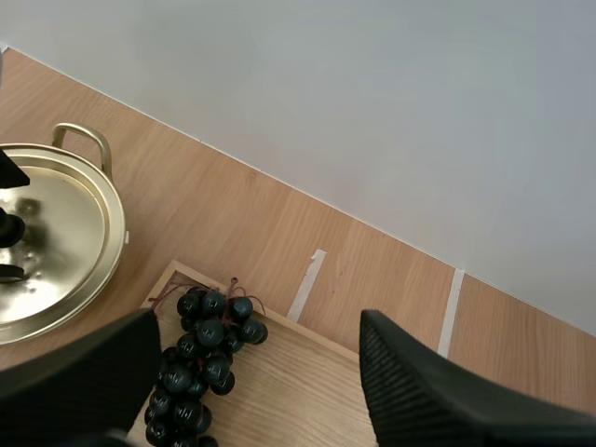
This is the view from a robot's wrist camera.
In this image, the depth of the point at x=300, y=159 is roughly 389 millimetres.
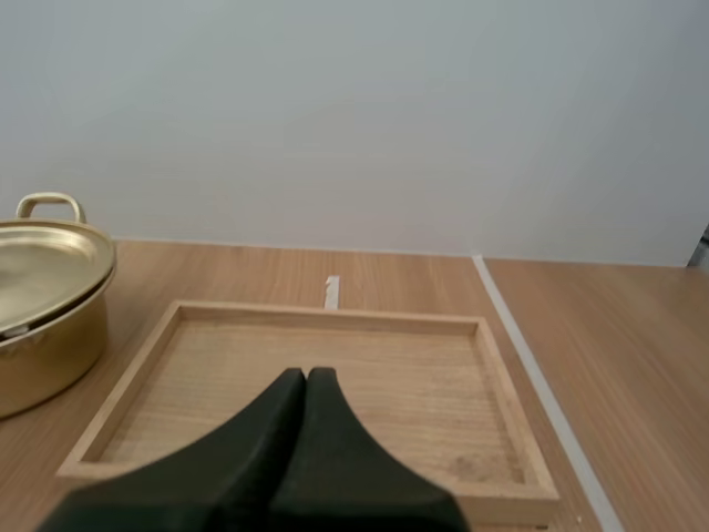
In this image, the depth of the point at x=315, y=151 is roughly 442 millimetres.
